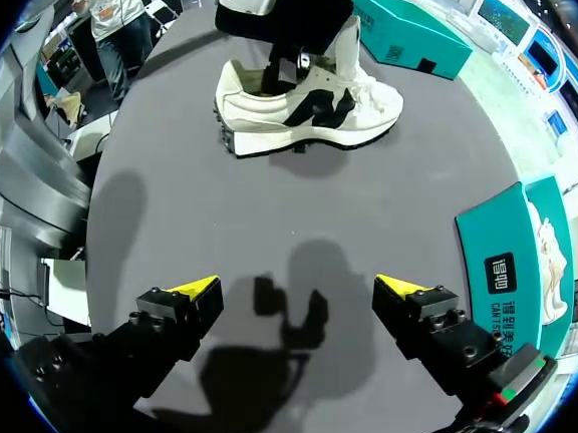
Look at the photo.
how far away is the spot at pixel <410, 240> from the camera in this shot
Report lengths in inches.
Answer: Close to 10.2 inches.
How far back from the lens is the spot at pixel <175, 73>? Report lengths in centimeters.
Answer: 35.1 centimeters.
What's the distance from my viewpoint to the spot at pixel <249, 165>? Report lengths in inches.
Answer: Around 11.2 inches.
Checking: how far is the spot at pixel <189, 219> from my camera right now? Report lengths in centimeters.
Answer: Close to 25.8 centimeters.
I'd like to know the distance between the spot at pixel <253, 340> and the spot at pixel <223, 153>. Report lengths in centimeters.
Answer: roughly 25.2 centimeters
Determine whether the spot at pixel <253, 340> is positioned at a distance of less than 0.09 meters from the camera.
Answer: no
